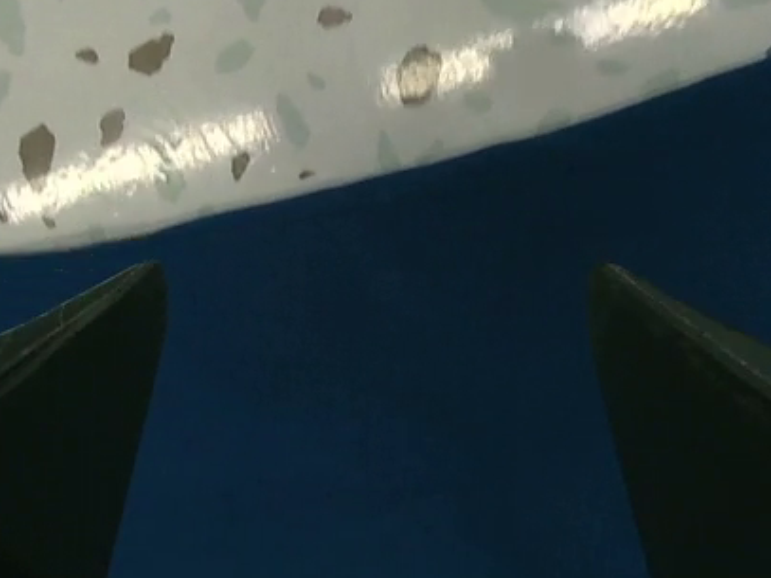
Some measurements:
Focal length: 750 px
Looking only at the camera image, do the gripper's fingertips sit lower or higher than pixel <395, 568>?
The gripper's fingertips are higher in the camera image.
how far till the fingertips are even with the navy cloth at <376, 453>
The fingertips would draw level with the navy cloth at <376, 453> after a forward move of 1.2 cm.
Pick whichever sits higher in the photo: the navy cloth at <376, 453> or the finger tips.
In the photo, the finger tips appear higher than the navy cloth at <376, 453>.
